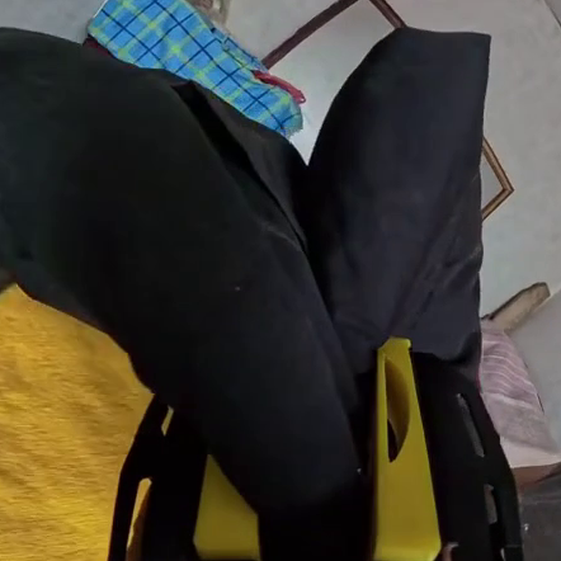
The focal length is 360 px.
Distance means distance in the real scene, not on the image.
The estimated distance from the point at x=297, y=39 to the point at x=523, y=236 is 214 cm.
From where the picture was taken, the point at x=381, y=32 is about 182 cm away.
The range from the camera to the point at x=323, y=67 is 192 cm.
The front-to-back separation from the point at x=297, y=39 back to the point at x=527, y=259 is 67 cm.
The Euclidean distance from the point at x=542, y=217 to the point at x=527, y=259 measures 37 cm.
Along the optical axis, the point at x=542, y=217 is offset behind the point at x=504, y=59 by 49 cm.
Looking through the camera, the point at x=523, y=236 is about 242 cm away.
